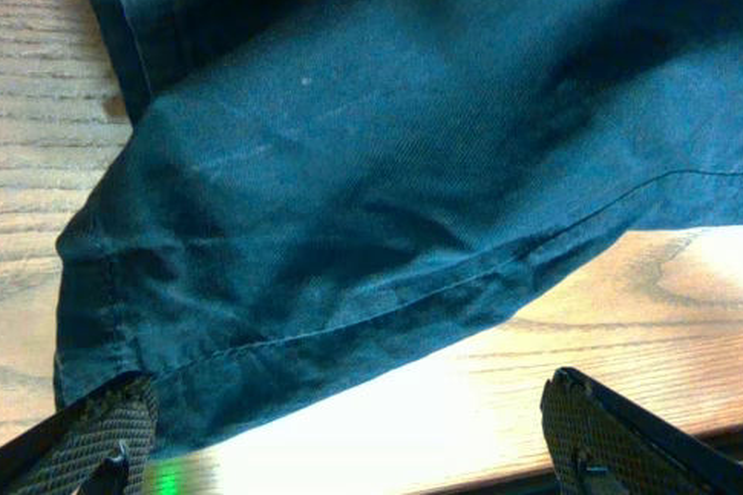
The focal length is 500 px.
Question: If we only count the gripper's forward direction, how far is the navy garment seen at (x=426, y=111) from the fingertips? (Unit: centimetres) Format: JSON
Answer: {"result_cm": 6}

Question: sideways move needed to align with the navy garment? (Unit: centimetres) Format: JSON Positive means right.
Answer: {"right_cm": 2}

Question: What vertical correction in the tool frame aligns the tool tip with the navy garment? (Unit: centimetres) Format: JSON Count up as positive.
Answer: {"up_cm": 4}

